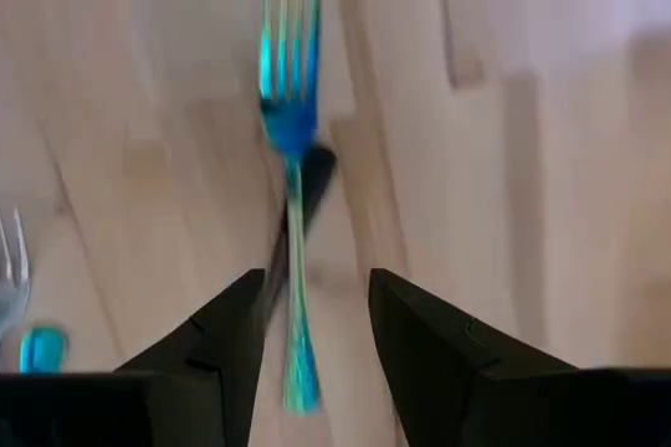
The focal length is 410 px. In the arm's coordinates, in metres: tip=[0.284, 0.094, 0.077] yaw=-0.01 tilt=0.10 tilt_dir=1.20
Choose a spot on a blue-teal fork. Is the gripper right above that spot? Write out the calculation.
Blue-teal fork: pixel (293, 211)
Spot straight below the gripper: (305, 214)
Offset right in the picture ≈ -0.005 m
Offset up in the picture ≈ 0.002 m
Picture right, in the arm's axes = (cos(yaw), sin(yaw)) = (cos(-0.01), sin(-0.01)) = (1.000, -0.010)
Picture up, in the arm's axes = (-sin(yaw), cos(yaw)) = (0.010, 1.000)
Move = offset right × picture right + offset up × picture up = -0.005 × (1.000, -0.010) + 0.002 × (0.010, 1.000) = (-0.005, 0.002) m
Target = tip + move = (0.284, 0.094) + (-0.005, 0.002) = (0.279, 0.096) m
Length of the move = √((-0.005)² + 0.002²) = 0.005 m
Lined up (within 0.02 m)? 0.005 < 0.02, so yes
